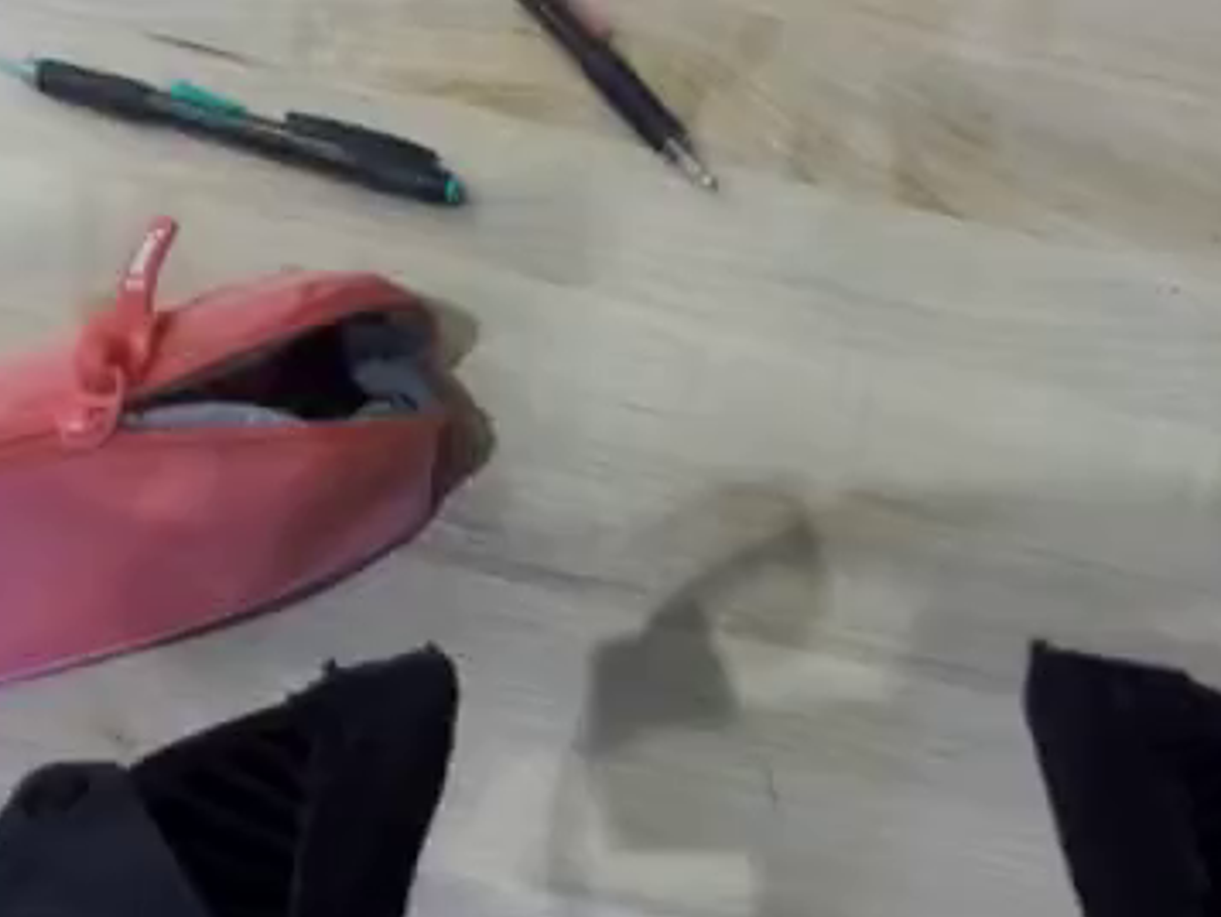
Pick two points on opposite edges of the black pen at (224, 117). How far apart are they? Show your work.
True span ≈ 13.6 cm
Opposite edges: (27, 62), (464, 185)
Apparent span = √((464 − 27)² + (185 − 62)²) = 454 px
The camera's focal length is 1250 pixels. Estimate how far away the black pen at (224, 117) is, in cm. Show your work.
Depth = focal length × true span ÷ apparent span = 1250 × 13.6 ÷ 454 = 37.4 cm
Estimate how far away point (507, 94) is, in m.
0.38
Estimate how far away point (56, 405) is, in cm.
29.4
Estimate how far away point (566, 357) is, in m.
0.38
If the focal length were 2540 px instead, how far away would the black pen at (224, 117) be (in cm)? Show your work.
Depth = focal length × true span ÷ apparent span = 2540 × 13.6 ÷ 454 = 76.1 cm
